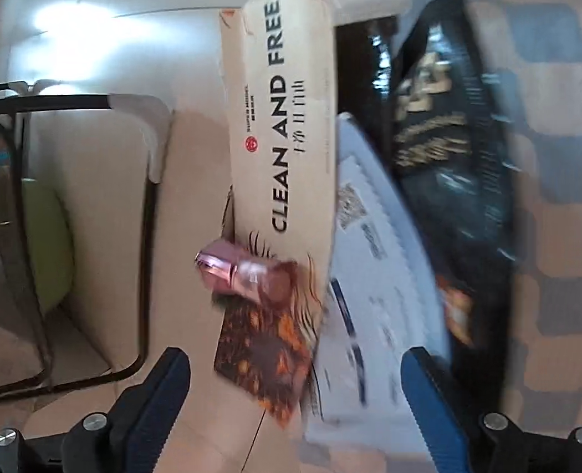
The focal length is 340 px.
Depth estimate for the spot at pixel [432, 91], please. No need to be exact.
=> Estimated at 10 cm.
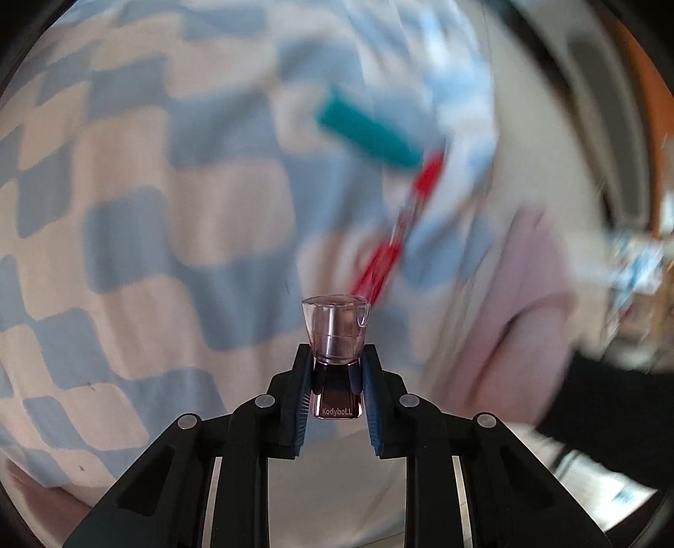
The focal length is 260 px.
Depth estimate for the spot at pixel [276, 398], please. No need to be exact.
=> Estimated at 8 cm.
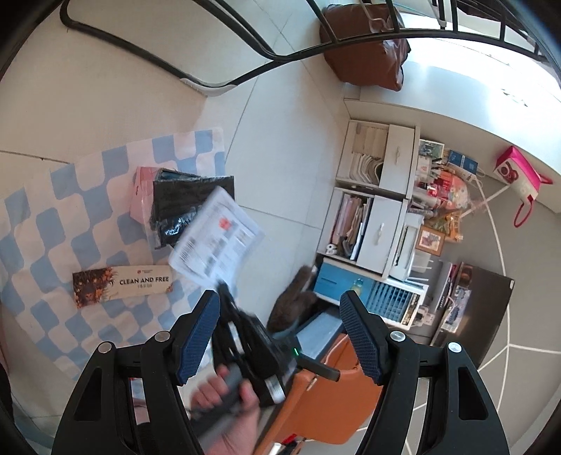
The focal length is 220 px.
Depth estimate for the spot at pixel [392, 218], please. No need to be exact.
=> Estimated at 114 cm.
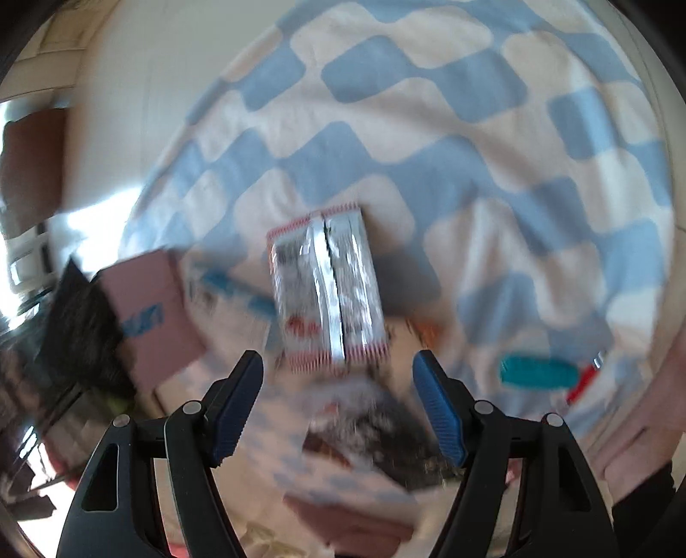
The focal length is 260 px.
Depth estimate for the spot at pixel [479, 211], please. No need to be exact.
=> Estimated at 15 cm.
